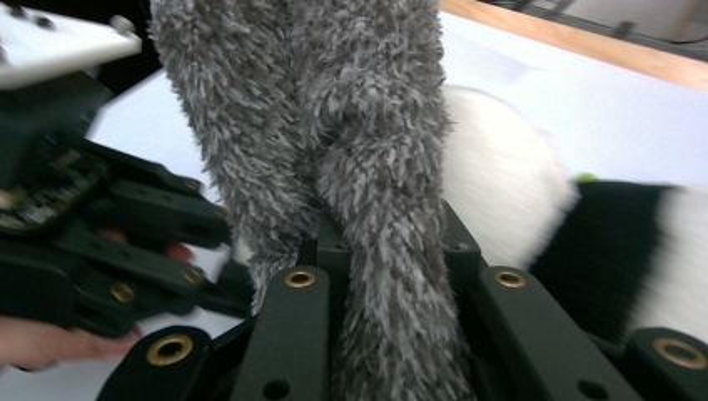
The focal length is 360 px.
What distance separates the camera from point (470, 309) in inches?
2.86

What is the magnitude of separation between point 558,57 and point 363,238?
0.34 meters

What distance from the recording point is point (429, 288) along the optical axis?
69 millimetres

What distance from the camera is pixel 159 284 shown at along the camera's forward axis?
12.3 centimetres

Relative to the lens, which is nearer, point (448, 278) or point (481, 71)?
point (448, 278)

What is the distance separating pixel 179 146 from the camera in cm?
34.1

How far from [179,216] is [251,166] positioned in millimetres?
82

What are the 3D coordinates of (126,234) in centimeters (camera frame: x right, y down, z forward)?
(-9.5, 1.4, 15.1)

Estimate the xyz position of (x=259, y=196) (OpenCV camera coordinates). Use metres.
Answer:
(-0.023, -0.001, 0.090)

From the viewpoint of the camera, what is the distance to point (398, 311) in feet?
0.22

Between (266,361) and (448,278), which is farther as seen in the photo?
(448,278)

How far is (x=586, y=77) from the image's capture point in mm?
307

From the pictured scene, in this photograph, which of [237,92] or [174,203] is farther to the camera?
[174,203]

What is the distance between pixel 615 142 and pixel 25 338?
1.155 ft

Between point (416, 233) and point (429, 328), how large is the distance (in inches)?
0.70

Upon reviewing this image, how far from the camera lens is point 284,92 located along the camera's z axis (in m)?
0.09

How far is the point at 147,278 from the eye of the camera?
12.1 centimetres

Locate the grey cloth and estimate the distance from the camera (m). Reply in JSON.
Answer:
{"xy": [359, 151], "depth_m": 0.078}
